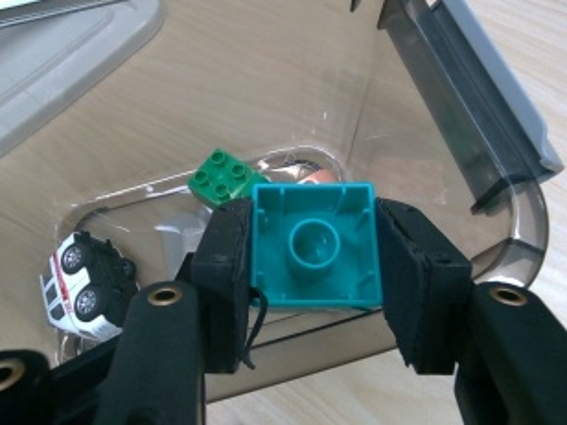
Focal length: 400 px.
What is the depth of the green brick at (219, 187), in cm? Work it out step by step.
Physical size: about 3.4 cm
Endpoints: (205, 202), (244, 163)
Apparent size = sqrt((244 - 205)^2 + (202 - 163)^2) = 55 px
Distance from the camera = focal length * physical size / apparent size = 400 * 3.4 / 55 = 24.7 cm
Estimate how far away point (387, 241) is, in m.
0.091
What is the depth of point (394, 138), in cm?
19.1
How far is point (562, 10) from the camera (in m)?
0.327
